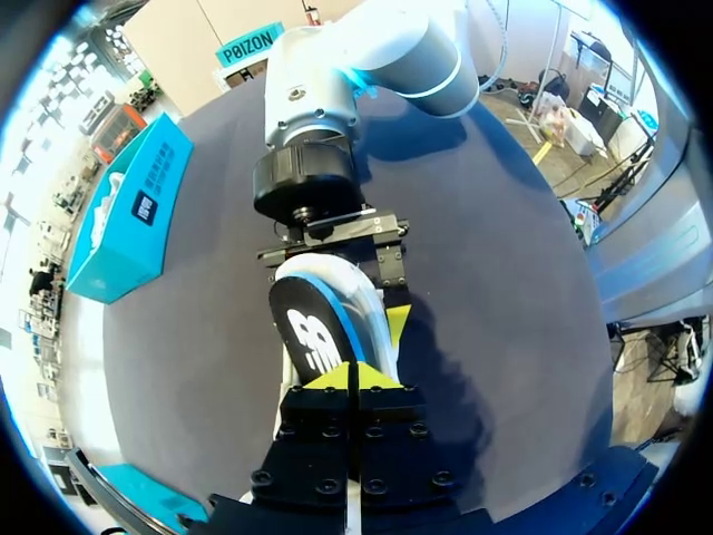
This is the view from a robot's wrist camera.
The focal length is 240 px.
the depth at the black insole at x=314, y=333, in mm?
123 mm
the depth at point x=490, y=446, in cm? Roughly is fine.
17 cm
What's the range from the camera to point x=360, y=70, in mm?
176 mm
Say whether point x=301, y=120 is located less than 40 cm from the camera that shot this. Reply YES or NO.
YES
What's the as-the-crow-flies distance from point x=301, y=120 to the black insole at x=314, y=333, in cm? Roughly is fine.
17 cm
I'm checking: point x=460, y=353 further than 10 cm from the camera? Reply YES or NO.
YES
